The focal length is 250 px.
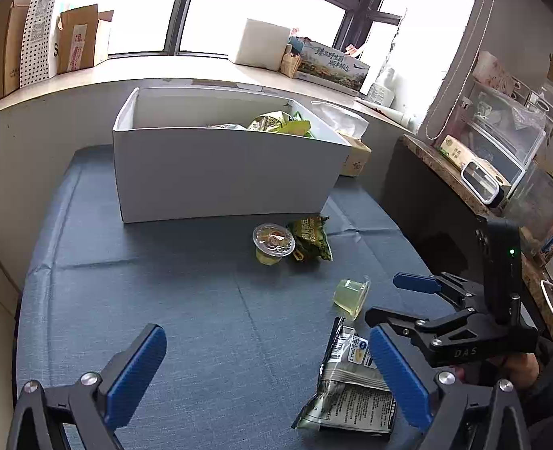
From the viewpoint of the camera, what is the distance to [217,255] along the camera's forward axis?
26.7 centimetres

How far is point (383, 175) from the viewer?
0.777 m

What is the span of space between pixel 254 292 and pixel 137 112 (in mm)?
349

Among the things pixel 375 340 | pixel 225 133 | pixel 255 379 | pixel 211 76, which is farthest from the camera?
pixel 211 76

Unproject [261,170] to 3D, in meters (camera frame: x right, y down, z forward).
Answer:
(-0.018, -0.065, 0.288)

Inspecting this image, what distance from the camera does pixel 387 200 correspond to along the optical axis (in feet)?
2.925

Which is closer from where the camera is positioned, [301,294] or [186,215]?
[301,294]

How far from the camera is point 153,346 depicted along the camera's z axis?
0.286ft

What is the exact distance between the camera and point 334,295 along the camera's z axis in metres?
0.271

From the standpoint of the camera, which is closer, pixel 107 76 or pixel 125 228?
pixel 125 228

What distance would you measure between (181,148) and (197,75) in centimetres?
29.3

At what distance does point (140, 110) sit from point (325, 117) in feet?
1.134

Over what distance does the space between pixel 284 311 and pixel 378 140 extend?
2.019 ft

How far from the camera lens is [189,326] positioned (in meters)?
0.197

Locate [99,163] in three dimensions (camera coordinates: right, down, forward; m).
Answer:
(-0.301, -0.116, 0.335)

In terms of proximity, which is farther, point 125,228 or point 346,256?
point 346,256

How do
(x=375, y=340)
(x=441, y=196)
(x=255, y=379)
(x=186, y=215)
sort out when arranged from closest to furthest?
(x=375, y=340)
(x=255, y=379)
(x=186, y=215)
(x=441, y=196)

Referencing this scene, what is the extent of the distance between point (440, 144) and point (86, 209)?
3.180ft

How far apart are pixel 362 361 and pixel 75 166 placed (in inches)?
19.61

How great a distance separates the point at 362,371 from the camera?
0.168m

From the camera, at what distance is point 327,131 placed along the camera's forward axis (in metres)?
0.353

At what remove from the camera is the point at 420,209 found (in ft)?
3.455

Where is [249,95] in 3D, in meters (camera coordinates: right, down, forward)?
(-0.048, -0.236, 0.404)
